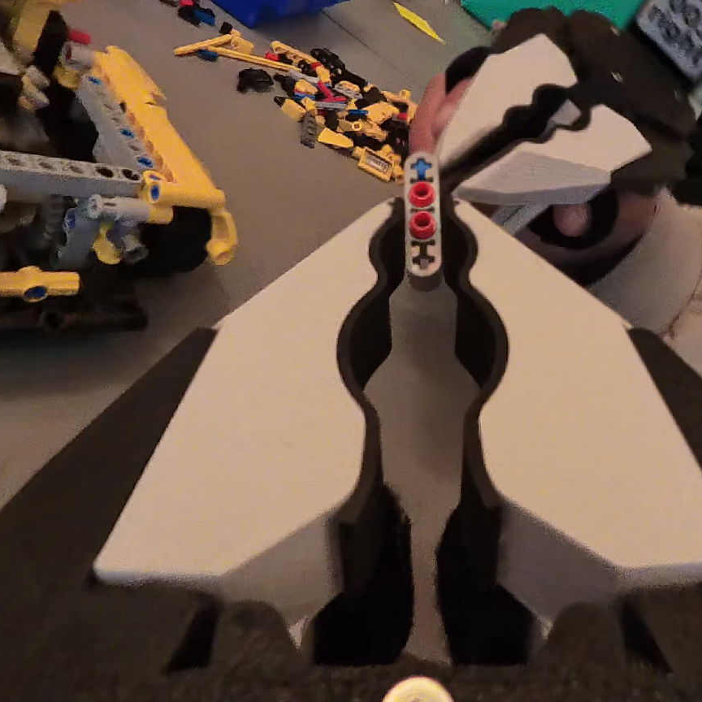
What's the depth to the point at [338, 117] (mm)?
452 millimeters
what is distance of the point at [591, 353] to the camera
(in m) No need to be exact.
0.09 meters
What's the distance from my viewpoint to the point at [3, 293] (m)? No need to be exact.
0.20 meters
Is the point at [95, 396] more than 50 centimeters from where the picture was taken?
no
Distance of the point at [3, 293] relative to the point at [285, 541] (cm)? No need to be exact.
16 centimeters
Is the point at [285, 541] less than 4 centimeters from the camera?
no
